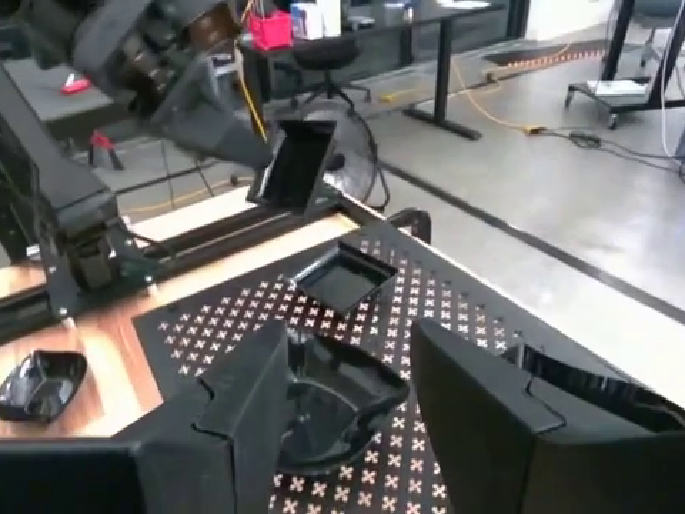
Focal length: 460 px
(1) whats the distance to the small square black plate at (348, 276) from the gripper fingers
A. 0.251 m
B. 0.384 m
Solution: A
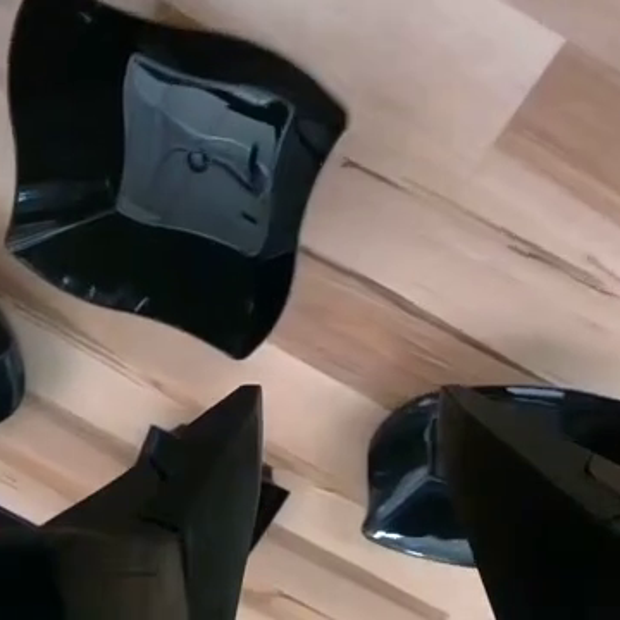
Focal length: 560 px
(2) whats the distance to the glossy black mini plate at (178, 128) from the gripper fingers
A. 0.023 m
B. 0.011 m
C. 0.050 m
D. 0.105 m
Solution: D
